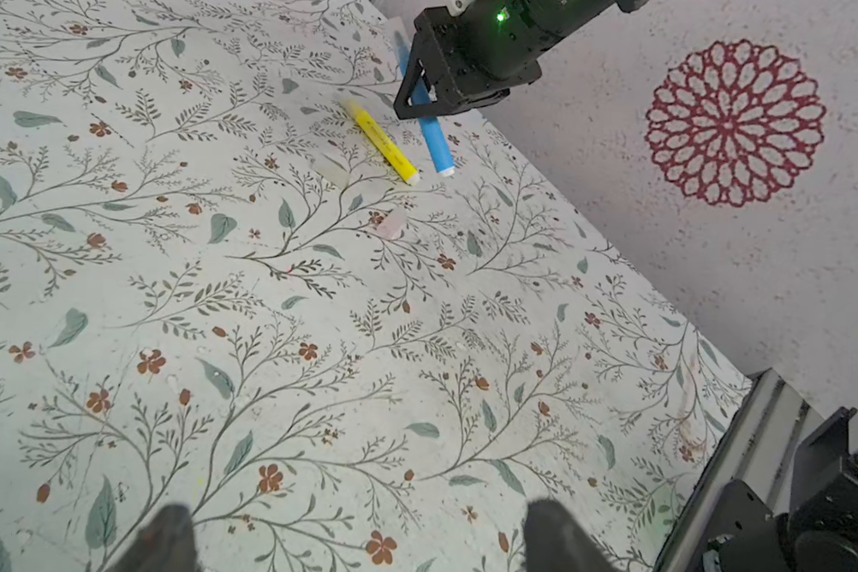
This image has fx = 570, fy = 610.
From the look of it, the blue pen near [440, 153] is five hundred twenty-one millimetres from the camera.
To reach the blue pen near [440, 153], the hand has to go right.
